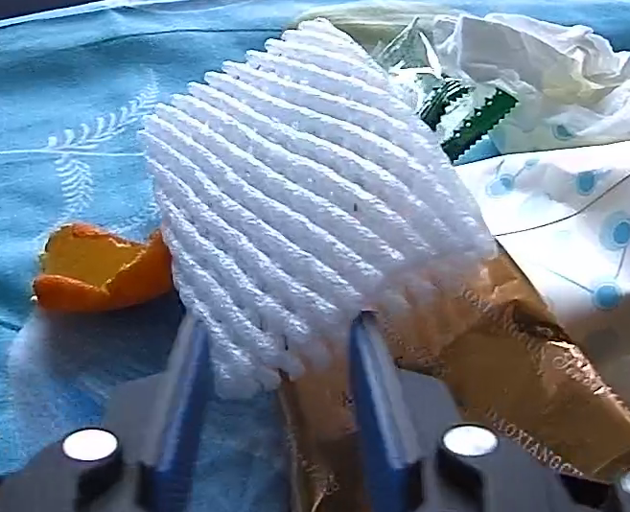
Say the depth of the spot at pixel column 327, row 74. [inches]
It's 6.4 in away.
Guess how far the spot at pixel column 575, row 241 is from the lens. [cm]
It's roughly 13.8 cm from the lens.
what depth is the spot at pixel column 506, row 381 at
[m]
The depth is 0.126 m.
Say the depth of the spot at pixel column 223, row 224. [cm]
Estimated at 14.2 cm.
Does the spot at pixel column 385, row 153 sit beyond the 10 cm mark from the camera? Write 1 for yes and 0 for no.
1
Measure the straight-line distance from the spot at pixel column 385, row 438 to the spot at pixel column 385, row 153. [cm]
Roughly 7.2 cm.
